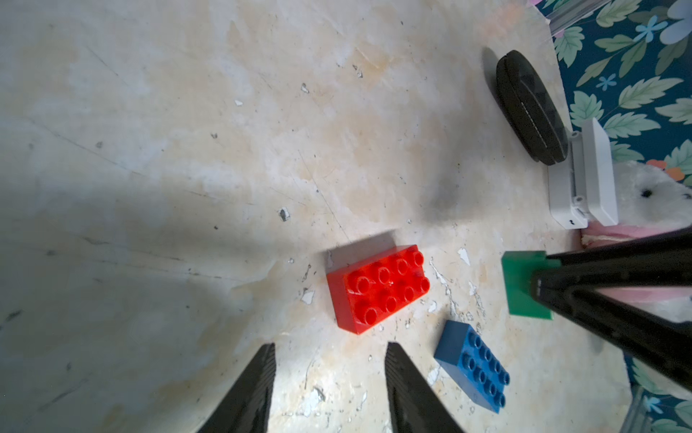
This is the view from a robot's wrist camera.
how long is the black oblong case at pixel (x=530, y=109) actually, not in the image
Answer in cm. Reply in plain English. close to 16.0 centimetres
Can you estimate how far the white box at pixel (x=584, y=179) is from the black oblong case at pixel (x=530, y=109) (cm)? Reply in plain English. That's roughly 14.9 centimetres.
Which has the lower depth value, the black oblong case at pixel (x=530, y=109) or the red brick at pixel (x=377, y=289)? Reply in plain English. The nearer one is the red brick.
